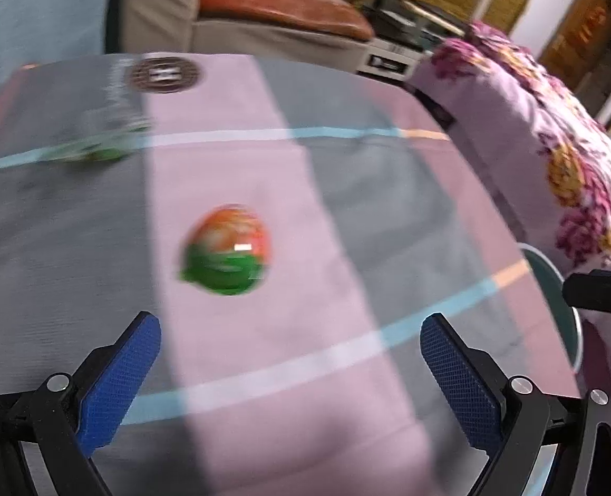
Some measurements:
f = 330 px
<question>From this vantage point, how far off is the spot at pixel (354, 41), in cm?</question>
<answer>approximately 97.7 cm</answer>
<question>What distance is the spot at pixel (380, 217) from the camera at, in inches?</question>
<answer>approximately 10.8 in</answer>
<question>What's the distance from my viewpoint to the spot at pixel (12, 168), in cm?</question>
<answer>approximately 17.3 cm</answer>
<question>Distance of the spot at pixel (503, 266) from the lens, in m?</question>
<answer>approximately 0.303 m</answer>
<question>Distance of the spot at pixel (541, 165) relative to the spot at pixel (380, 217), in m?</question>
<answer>approximately 0.494 m</answer>
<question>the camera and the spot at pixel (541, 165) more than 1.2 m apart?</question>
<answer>nope</answer>
